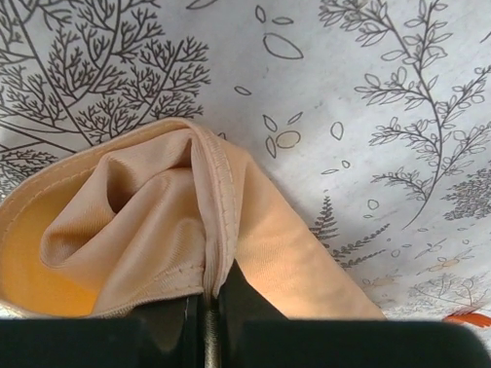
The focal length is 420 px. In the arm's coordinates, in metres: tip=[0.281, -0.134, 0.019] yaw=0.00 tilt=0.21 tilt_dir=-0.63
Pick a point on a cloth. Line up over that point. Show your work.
Cloth: at (410, 82)
Spot straight below the gripper: (206, 228)
Error right in the image ≈ 0.053 m
Error up in the image ≈ 0.063 m
Image right, in the arm's axes = (cos(yaw), sin(yaw)) = (cos(0.00), sin(0.00)) = (1.000, 0.000)
Image up, in the arm's axes = (-sin(yaw), cos(yaw)) = (0.000, 1.000)
Move = error right × image right + error up × image up = 0.053 × (1.000, 0.000) + 0.063 × (0.000, 1.000) = (0.053, 0.063) m
Target = tip + move = (0.281, -0.134) + (0.053, 0.063) = (0.334, -0.071) m
Distance to move = √(0.053² + 0.063²) = 0.082 m
Already lined up (within 0.02 m)? 0.082 ≥ 0.02, so no
